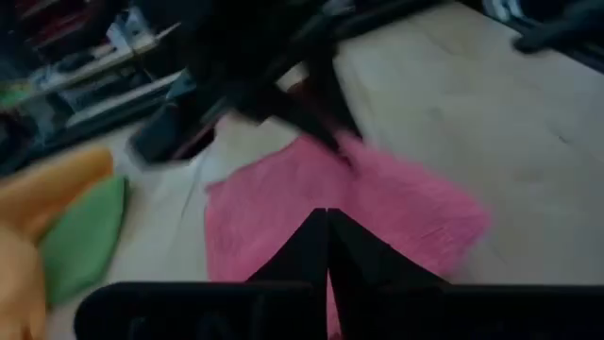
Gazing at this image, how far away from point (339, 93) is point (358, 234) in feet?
0.330

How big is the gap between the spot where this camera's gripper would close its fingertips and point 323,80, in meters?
0.085

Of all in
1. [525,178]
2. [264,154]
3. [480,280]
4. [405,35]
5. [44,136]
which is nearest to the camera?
[480,280]

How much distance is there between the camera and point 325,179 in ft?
0.678

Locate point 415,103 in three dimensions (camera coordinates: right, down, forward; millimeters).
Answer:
(96, -60, 264)

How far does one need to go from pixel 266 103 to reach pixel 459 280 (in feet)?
0.428

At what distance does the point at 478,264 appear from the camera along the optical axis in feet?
0.492

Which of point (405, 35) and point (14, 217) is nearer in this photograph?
point (14, 217)

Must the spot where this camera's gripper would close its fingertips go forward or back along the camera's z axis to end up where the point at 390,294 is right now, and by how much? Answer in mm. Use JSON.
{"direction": "back", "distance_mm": 57}

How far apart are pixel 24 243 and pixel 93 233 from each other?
47 millimetres

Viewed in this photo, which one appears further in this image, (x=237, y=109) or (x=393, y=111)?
(x=393, y=111)

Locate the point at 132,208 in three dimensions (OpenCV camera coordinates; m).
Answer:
(-0.172, 0.035, 0.303)

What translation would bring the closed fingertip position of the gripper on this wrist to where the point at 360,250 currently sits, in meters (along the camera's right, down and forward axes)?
(0.003, 0.000, -0.036)

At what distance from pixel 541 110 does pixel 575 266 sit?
4.73 inches

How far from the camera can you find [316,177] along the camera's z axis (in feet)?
0.699

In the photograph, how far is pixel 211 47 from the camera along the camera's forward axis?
151 millimetres

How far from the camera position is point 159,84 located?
1.848 ft

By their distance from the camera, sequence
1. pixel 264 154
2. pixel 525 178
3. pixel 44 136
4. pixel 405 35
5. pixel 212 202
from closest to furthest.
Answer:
1. pixel 525 178
2. pixel 212 202
3. pixel 264 154
4. pixel 405 35
5. pixel 44 136

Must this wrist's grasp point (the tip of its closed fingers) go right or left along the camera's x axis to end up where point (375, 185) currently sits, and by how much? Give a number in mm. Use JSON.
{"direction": "right", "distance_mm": 30}

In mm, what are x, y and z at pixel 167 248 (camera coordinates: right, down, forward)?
(-109, 60, 242)

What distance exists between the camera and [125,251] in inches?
10.11

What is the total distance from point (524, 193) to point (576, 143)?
0.164ft

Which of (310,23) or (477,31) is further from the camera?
(477,31)

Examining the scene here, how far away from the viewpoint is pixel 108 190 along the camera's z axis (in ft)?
1.025

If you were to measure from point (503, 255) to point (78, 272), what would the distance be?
30.3cm

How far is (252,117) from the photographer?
6.55 inches

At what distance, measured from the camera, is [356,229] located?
3.39 inches
